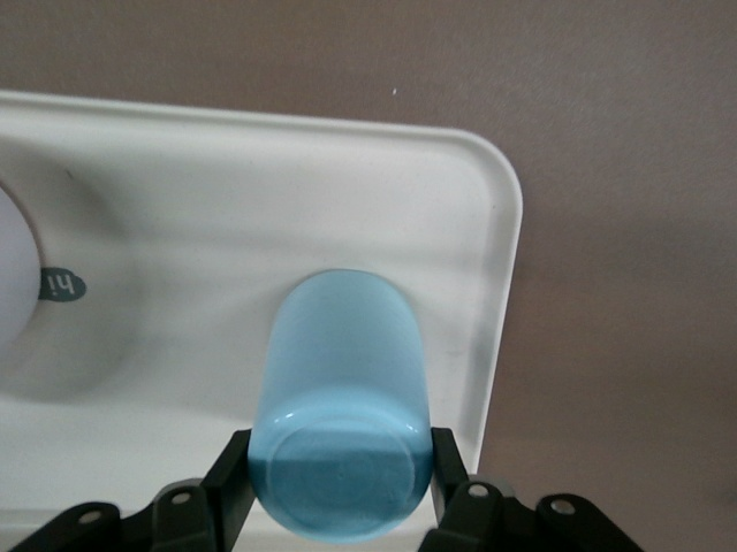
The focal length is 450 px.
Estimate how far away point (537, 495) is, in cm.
24.4
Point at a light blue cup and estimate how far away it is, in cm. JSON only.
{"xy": [341, 445], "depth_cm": 13.0}
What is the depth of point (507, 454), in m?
0.235
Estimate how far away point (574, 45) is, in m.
0.178
